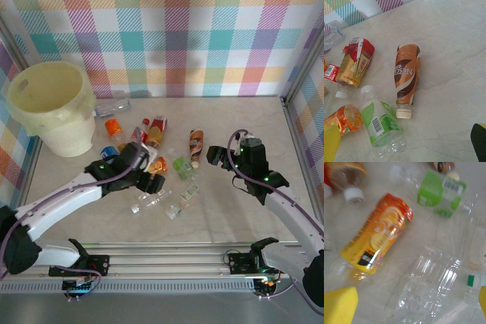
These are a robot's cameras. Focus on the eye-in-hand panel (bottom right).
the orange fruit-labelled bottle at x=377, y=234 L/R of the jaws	left
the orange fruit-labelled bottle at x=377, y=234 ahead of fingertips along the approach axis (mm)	115
